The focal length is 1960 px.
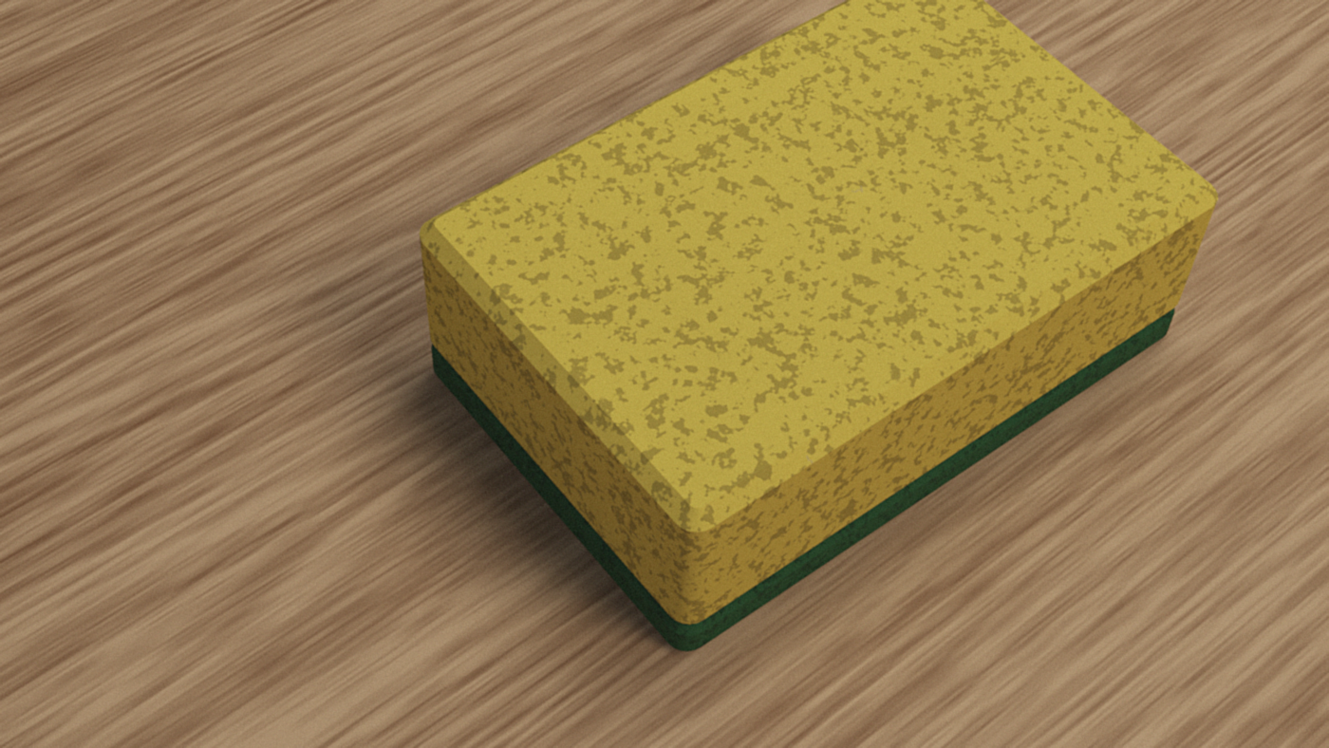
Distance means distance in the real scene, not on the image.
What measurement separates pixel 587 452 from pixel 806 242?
4.0 cm

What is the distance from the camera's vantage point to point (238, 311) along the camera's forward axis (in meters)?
0.283

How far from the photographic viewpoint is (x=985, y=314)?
24.6 cm

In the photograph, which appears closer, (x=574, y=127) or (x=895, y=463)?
(x=895, y=463)

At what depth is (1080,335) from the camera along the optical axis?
0.860ft

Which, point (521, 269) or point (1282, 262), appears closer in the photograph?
point (521, 269)

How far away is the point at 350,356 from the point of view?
279mm

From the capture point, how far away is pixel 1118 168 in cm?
26.2

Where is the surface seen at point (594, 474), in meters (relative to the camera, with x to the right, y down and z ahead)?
(-0.009, 0.012, 0.243)

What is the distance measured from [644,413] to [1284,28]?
0.152 m

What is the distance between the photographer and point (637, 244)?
0.252 meters

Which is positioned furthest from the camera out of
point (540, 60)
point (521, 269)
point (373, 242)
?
point (540, 60)

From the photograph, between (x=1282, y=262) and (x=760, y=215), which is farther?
(x=1282, y=262)

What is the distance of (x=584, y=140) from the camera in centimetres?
26.3

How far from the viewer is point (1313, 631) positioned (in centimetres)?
25.6

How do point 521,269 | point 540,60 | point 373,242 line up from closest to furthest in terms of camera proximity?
point 521,269, point 373,242, point 540,60

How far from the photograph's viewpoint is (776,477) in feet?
0.761

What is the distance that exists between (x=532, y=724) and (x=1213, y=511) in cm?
9.7

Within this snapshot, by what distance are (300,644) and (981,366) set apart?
0.306 ft

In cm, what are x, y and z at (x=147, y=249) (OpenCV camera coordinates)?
(-7.6, -1.8, 28.9)

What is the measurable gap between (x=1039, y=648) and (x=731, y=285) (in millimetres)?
62

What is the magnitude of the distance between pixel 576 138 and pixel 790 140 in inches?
2.06

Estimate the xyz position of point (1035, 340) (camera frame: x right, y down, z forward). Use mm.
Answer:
(48, -4, 253)
